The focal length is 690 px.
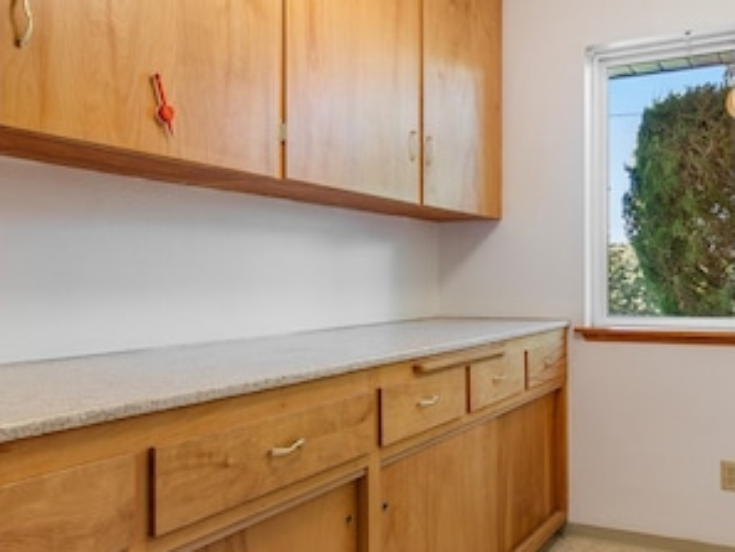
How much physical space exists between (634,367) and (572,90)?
115cm

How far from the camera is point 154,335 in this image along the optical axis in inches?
71.8

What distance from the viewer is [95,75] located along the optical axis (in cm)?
133

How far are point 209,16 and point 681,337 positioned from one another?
1.97m

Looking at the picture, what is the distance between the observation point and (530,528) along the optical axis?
2.45 metres

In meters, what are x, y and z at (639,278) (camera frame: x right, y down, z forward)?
(1.13, 0.01, 2.71)

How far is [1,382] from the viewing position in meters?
1.28

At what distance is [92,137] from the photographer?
1.34m

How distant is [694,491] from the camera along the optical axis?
2.47 metres

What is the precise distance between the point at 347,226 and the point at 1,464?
170cm

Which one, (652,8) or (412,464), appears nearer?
(412,464)

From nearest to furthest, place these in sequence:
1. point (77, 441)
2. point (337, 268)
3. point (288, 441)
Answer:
1. point (77, 441)
2. point (288, 441)
3. point (337, 268)

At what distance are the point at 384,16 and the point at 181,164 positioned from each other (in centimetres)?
94

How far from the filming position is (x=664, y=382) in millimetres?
2534

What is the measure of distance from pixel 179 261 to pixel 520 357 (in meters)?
1.14

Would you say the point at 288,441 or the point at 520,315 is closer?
the point at 288,441

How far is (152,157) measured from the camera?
147cm

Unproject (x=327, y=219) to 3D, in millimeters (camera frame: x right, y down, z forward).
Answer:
(-124, -196, 2424)

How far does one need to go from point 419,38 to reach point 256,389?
4.97 ft

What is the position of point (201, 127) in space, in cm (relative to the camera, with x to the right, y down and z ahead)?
(-35, -32, 154)

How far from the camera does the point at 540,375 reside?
2477 mm

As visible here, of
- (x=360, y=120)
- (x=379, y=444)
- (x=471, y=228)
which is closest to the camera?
(x=379, y=444)

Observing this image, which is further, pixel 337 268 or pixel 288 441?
pixel 337 268
